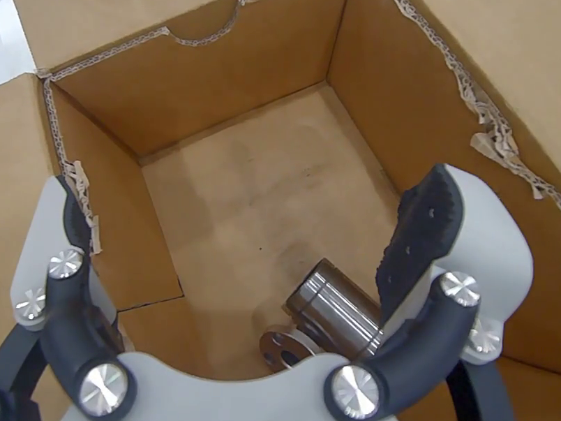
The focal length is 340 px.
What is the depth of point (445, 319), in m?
0.06
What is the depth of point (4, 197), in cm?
17.7
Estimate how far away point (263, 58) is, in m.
0.28
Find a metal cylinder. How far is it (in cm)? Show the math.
Location: (328, 308)
Endpoints: (316, 343), (361, 290)
Size in the image = √((361 - 316)² + (343 - 290)²) = 70 px
Actual size ≈ 5.2 cm
Depth = focal length × actual size / size in the image = 340 × 5.2 / 70 = 25.3 cm
